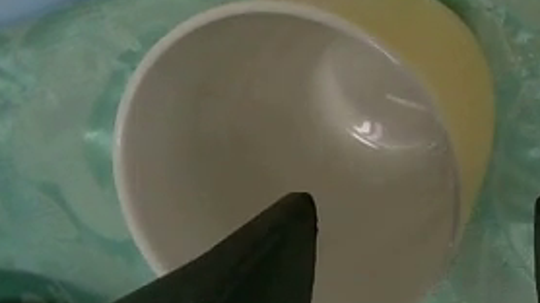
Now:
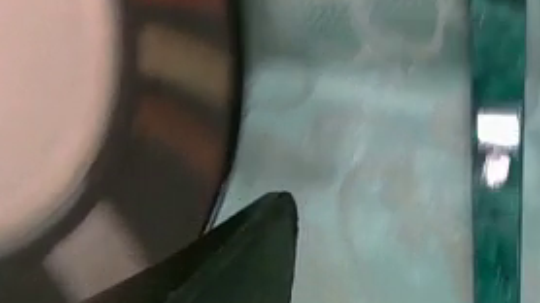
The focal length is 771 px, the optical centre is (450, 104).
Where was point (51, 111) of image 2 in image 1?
out of view
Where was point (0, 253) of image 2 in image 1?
out of view
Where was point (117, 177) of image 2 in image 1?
out of view
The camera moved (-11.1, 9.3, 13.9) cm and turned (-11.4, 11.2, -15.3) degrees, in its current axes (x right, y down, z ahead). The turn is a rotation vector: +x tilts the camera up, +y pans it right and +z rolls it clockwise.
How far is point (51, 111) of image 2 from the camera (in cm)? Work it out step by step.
In image 1: out of view, so can't triangulate
Depth by eye: about 18.3 cm
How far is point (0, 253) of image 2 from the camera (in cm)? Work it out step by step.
In image 1: out of view, so can't triangulate
Depth by eye: about 20.0 cm
